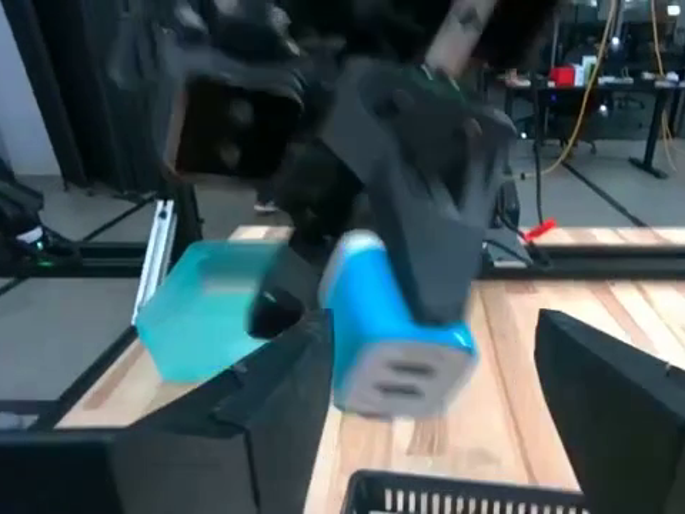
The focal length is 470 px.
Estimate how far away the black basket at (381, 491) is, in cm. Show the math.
True span ≈ 12.1 cm
Opposite edges: (347, 492), (564, 492)
Span in the image = 564 - 347 = 217 px
Distance from the camera = focal length · true span / span in the image = 470 · 12.1 / 217 = 26.2 cm
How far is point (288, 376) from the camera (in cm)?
7.2
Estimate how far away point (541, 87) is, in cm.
360.0
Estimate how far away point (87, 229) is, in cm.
297.4
